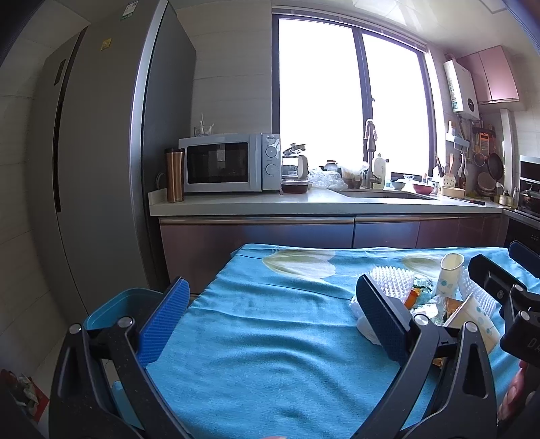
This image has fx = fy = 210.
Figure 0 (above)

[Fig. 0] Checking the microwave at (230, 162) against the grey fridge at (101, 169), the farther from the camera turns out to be the microwave.
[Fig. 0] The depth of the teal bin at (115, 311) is 12.7 in.
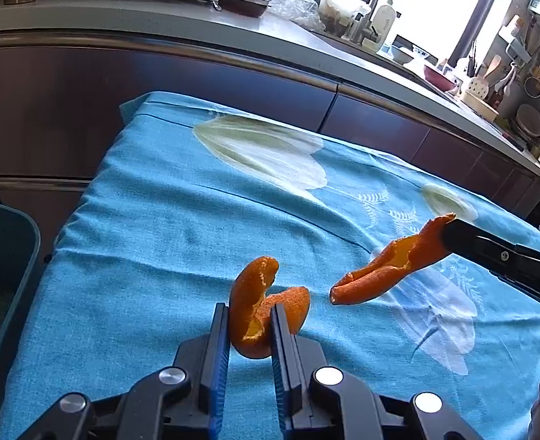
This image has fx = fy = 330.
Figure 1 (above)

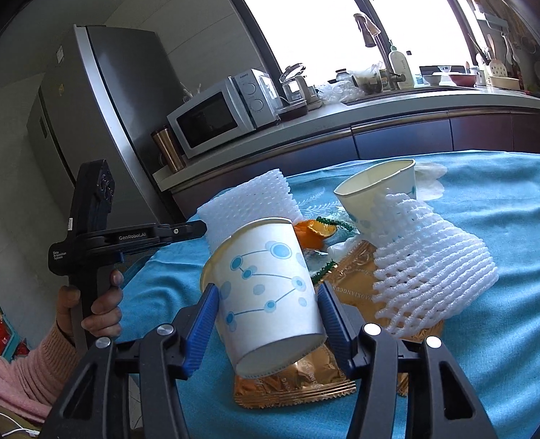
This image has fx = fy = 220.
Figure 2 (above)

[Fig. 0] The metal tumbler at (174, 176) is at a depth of 27.0 in.
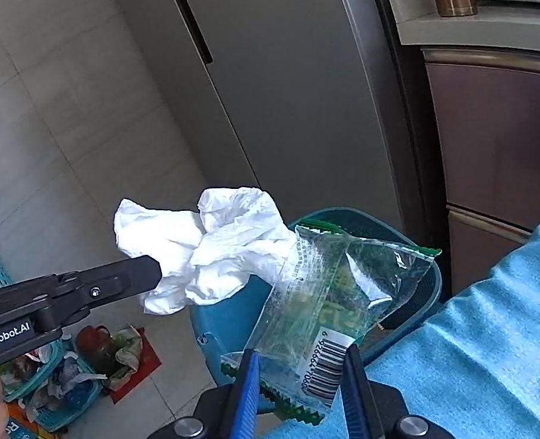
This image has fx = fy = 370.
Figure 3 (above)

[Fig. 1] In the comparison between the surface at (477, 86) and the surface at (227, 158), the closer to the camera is the surface at (227, 158).
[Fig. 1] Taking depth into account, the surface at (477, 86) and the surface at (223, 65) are 57.2 in apart.
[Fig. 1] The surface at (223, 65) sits 21.2 in from the camera.
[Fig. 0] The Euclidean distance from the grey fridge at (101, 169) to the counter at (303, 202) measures 28.5 in.
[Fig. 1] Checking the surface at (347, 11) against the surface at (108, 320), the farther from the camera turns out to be the surface at (347, 11).
